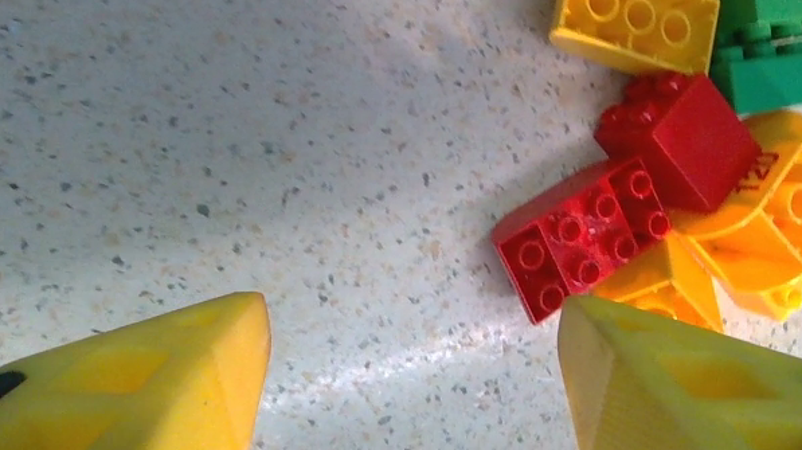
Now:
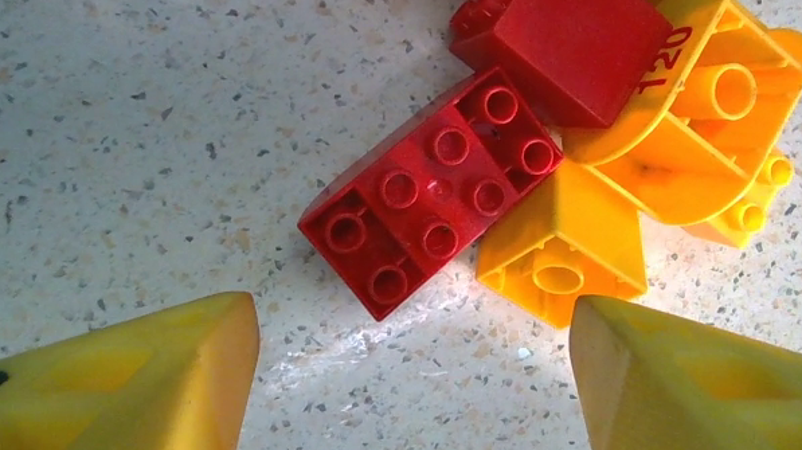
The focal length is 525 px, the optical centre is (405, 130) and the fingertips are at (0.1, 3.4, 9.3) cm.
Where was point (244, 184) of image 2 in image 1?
[443, 208]
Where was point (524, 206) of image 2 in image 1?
[638, 259]
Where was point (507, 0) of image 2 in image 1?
[660, 114]
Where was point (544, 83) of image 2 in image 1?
[675, 176]
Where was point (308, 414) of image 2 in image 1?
[453, 393]
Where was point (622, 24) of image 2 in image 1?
[731, 144]
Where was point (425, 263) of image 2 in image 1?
[575, 288]
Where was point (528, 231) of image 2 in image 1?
[642, 278]
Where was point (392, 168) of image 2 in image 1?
[567, 215]
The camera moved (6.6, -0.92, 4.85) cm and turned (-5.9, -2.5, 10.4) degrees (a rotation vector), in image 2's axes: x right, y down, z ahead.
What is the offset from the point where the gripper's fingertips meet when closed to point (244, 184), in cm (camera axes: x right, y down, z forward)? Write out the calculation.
Same point in image 1: (443, 208)
Lens distortion: small
With the camera's turn undone = (443, 208) rotated by (5.9, 2.5, -10.4) degrees = (474, 144)
Shift in x = 474 - 244 = 230 px
Pixels from centre = 474 - 405 = 69 px
Depth = (focal length * move right - pixels from centre * move ahead) / shift = (525 * 6.6 - 69 * 4.85) / 230 = (3465 - 334.65) / 230 = 3130.35 / 230 = 13.6 cm
Right of the camera = (x - centre x) * depth / focal length = (244 - 405) * 13.6 / 525 = -4.2 cm
Down from the camera = (y - centre y) * depth / focal length = (184 - 130) * 13.6 / 525 = 1.4 cm
Offset = (right, down, depth) - fingertips = (-4.2, 1.4, 13.6) - (0.1, 3.4, 9.3) = (-4.3, -2.0, 4.3) cm
Is that point where the fingertips would close? no
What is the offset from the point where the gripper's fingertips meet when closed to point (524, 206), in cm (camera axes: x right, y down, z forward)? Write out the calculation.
Same point in image 1: (638, 259)
Lens distortion: small
With the camera's turn undone = (638, 259) rotated by (5.9, 2.5, -10.4) degrees = (677, 159)
Shift in x = 677 - 524 = 153 px
Pixels from centre = 677 - 405 = 272 px
Depth = (focal length * move right - pixels from centre * move ahead) / shift = (525 * 6.6 - 272 * 4.85) / 153 = (3465 - 1319.2) / 153 = 2145.8 / 153 = 14.0 cm
Right of the camera = (x - centre x) * depth / focal length = (524 - 405) * 14.0 / 525 = 3.2 cm
Down from the camera = (y - centre y) * depth / focal length = (206 - 130) * 14.0 / 525 = 2.0 cm
Offset = (right, down, depth) - fingertips = (3.2, 2.0, 14.0) - (0.1, 3.4, 9.3) = (3.1, -1.4, 4.7) cm
Is that point where the fingertips would close? no
